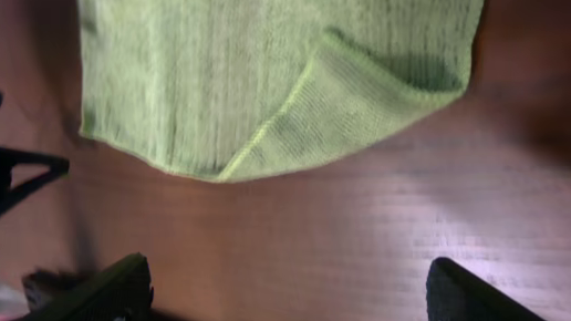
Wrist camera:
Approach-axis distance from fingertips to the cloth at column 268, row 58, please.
The approach-axis offset between the TCP and the cloth at column 268, row 58 is 4.5 inches.

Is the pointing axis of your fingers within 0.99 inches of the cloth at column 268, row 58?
No

